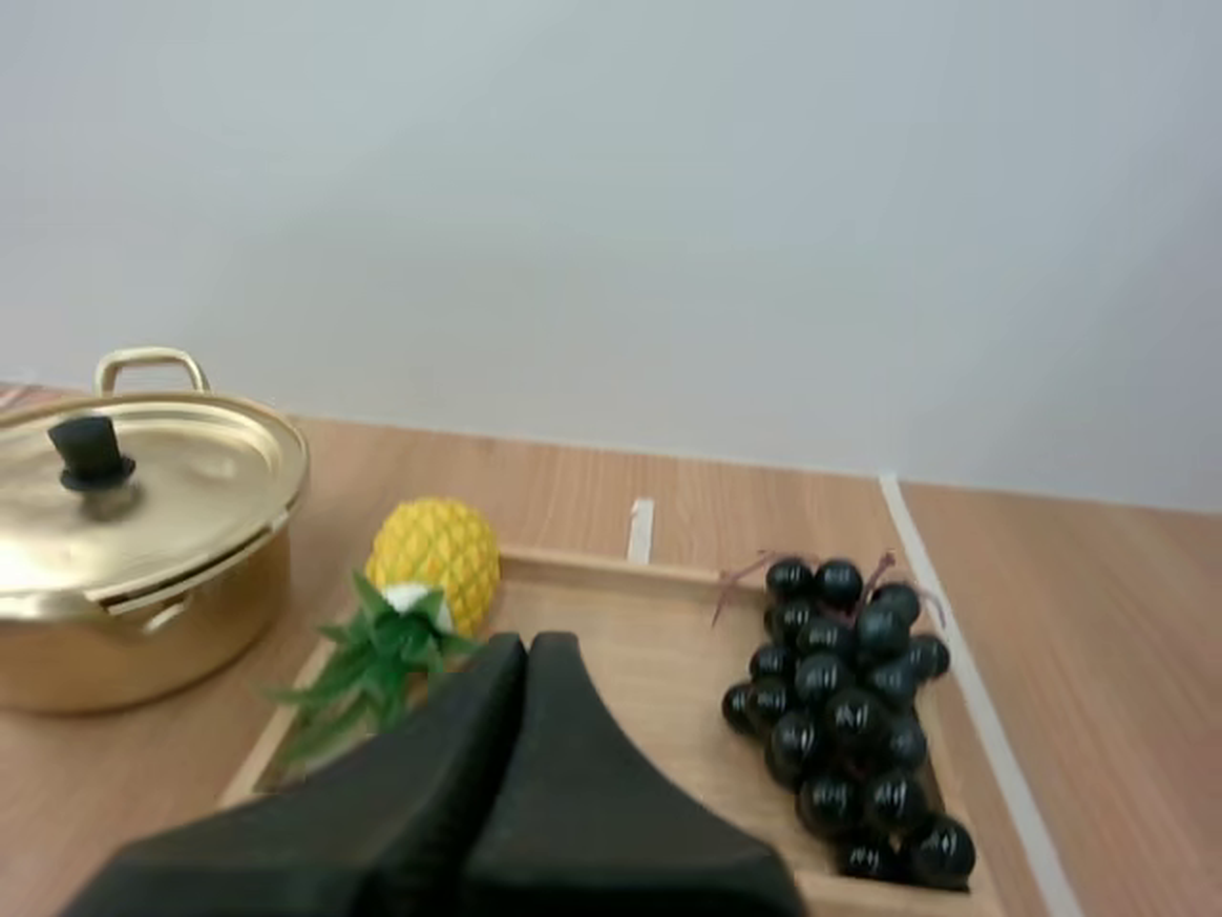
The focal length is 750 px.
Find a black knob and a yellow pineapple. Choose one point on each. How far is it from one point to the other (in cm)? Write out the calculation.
Black knob: at (96, 467), depth ≈ 30.9 cm
Yellow pineapple: at (434, 543), depth ≈ 31.4 cm
Difference in the image plane ≈ 14.5 cm
Depth difference = 31.4 − 30.9 = 0.5 cm
Total distance = √(difference in the image plane² + depth difference²) = √(14.5² + 0.5²) = 14.5 cm
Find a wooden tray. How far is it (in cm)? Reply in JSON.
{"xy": [663, 667], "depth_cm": 33.9}
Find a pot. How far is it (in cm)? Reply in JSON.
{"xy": [149, 501], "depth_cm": 31.0}
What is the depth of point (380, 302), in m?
0.479
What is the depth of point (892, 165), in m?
0.407
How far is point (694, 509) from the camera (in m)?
0.463
